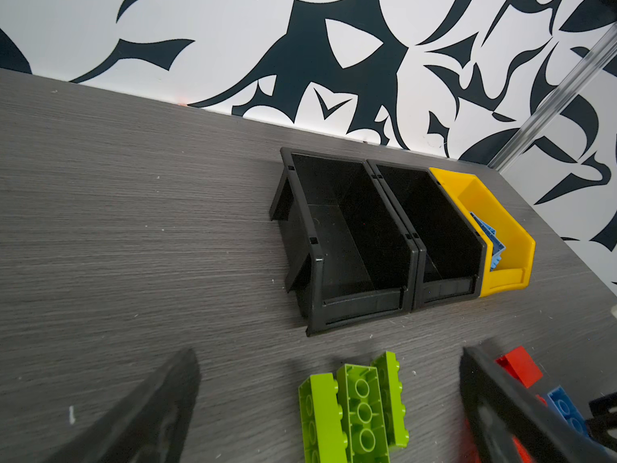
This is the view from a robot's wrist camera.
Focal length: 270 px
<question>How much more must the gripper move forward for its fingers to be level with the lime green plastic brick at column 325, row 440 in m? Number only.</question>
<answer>0.036</answer>
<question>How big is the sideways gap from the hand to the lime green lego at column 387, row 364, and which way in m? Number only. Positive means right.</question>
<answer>0.056</answer>
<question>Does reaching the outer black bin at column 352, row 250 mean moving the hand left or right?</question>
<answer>right</answer>
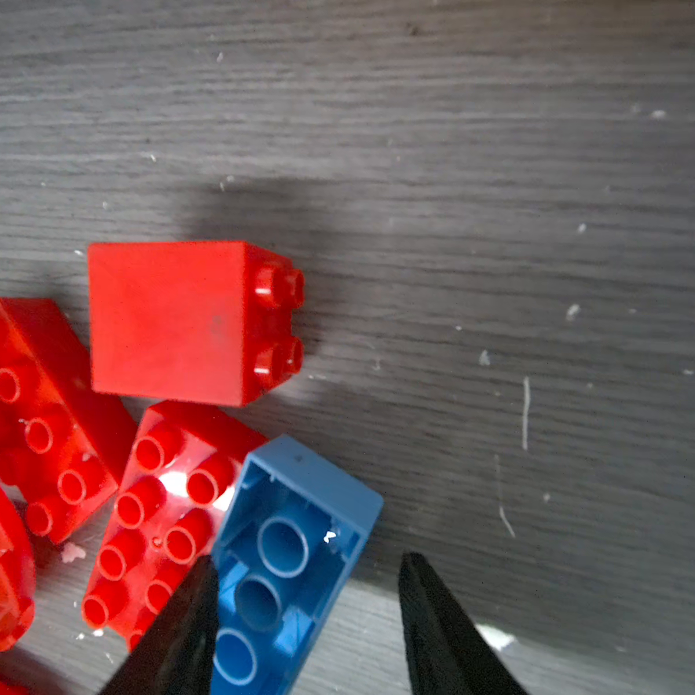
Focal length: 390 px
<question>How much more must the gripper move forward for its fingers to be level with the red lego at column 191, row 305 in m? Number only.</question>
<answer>0.012</answer>
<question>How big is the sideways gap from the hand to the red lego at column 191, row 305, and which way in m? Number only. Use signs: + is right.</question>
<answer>-0.027</answer>
